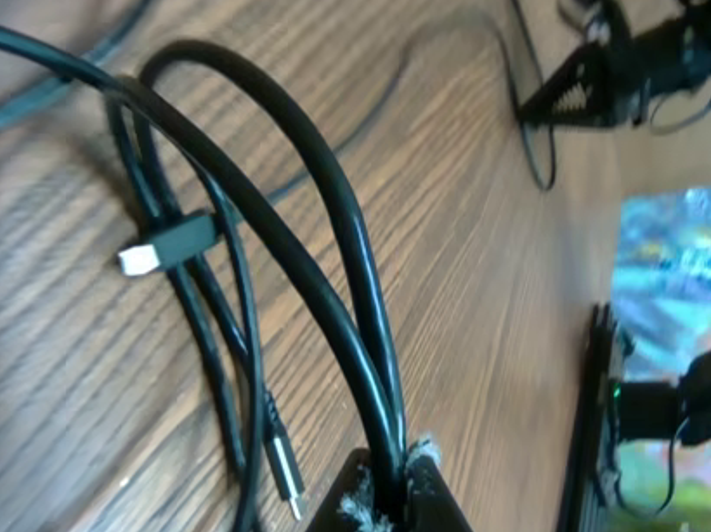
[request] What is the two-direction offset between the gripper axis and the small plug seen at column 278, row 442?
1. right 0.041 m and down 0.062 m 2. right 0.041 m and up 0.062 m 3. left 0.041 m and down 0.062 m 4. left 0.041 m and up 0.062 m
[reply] 3. left 0.041 m and down 0.062 m
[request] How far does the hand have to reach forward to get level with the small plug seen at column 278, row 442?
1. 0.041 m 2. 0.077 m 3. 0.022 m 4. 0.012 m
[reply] 2. 0.077 m
